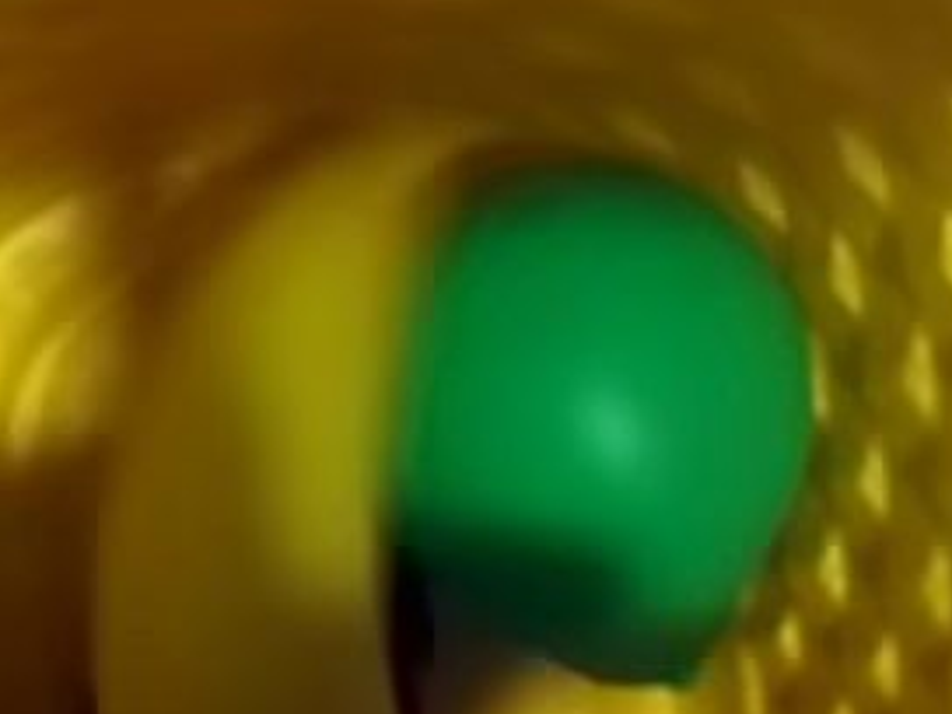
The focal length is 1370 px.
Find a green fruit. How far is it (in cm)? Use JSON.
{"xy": [603, 432], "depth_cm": 16.3}
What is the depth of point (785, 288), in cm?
17.5
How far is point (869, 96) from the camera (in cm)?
15.5
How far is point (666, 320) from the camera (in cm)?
16.3
